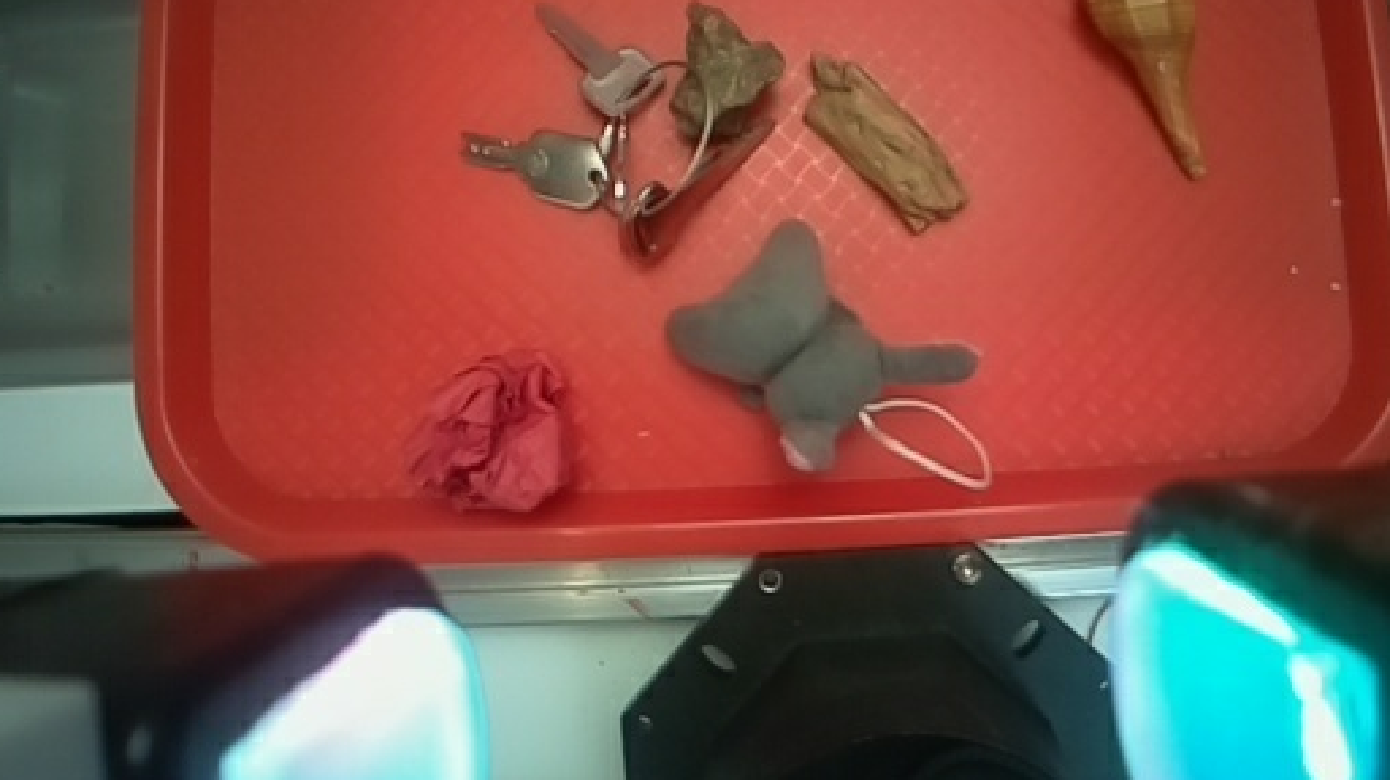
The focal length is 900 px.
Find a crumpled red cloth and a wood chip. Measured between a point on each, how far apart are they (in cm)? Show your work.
Crumpled red cloth: pixel (494, 429), depth ≈ 25.8 cm
Wood chip: pixel (881, 144), depth ≈ 27.6 cm
Offset across the image ≈ 14.2 cm
Depth offset = 27.6 - 25.8 = 1.8 cm
Distance = √(offset across the image² + depth offset²) = √(14.2² + 1.8²) = 14.3 cm
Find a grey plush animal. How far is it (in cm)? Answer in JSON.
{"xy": [795, 342], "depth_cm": 25.7}
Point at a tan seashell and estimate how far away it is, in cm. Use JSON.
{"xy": [1150, 28], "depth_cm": 27.1}
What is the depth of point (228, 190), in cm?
28.1
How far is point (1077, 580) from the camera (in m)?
0.280
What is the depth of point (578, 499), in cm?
27.4
